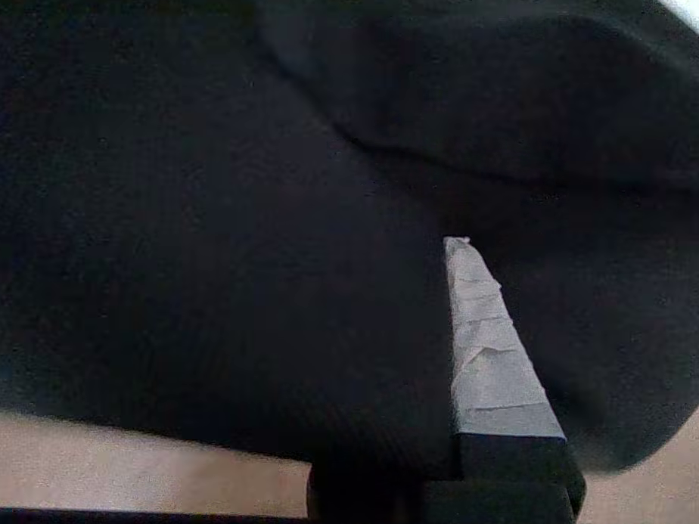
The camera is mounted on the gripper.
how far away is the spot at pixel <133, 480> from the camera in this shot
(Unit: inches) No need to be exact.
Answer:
16in.
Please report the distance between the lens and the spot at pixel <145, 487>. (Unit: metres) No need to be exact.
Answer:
0.42m.
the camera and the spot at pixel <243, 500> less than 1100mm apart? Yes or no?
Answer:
Yes.
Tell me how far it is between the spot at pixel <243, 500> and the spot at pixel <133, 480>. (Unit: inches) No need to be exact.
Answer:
4in.
